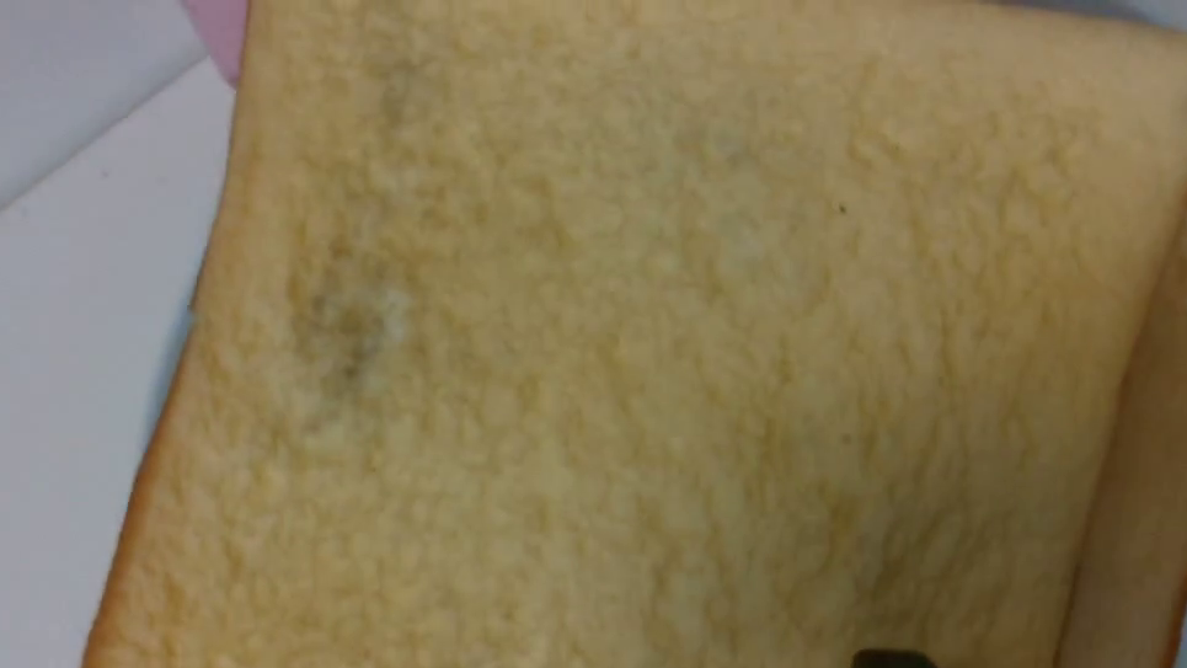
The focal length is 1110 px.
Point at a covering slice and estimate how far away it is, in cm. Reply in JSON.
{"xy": [640, 431], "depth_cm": 13.0}
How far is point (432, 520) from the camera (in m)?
0.134
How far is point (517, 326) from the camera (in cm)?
13.3
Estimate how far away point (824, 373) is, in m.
0.127
